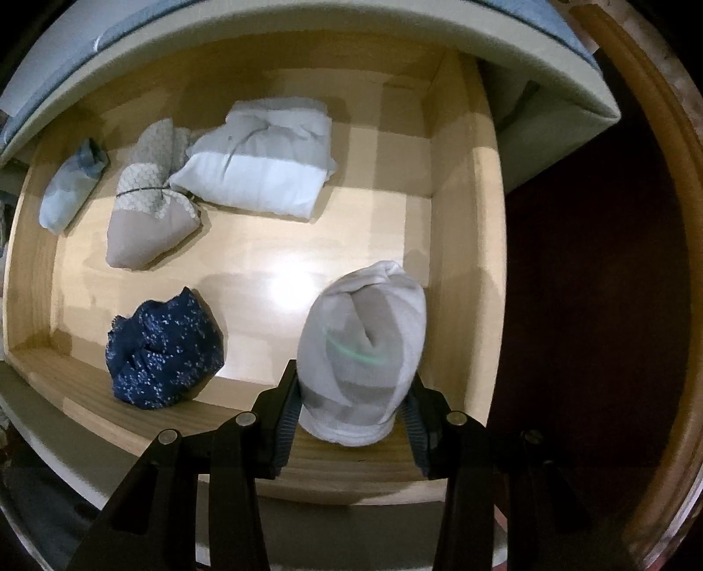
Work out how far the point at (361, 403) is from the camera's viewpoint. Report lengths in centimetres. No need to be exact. 9
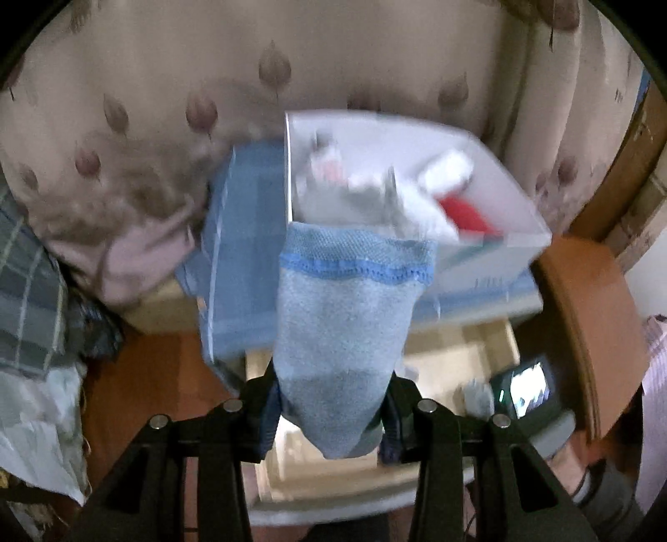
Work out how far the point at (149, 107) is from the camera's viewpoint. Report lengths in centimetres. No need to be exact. 25
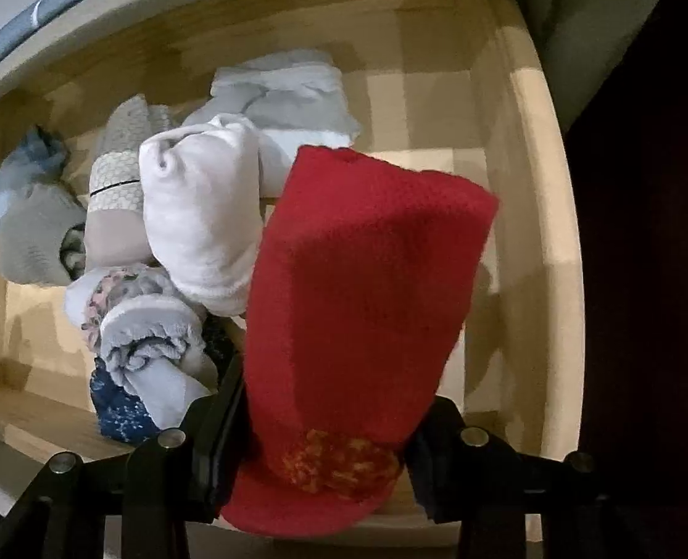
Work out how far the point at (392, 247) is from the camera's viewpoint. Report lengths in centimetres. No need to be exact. 7
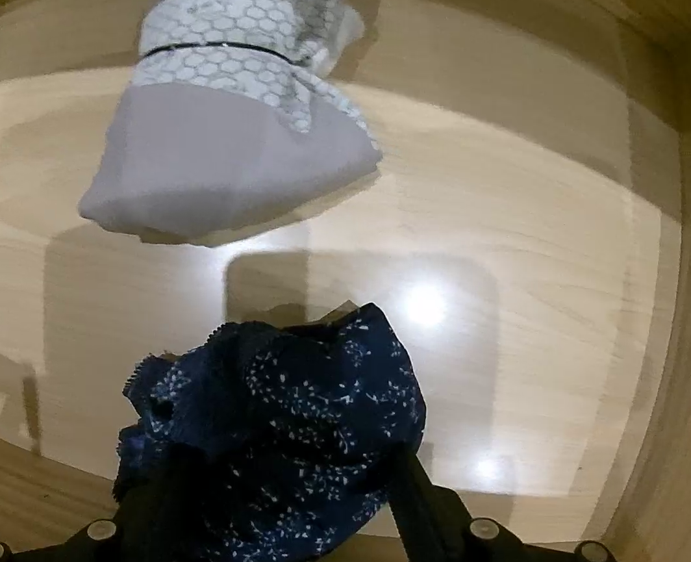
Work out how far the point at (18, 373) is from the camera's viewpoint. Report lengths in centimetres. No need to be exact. 13
